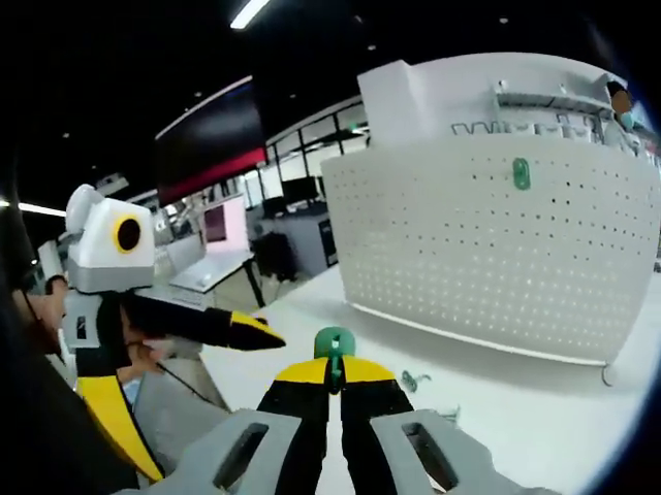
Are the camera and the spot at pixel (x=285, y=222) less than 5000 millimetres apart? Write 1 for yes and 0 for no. 1
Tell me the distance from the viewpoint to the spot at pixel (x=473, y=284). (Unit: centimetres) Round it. 32 centimetres.
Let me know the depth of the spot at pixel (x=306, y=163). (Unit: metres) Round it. 4.50 metres.
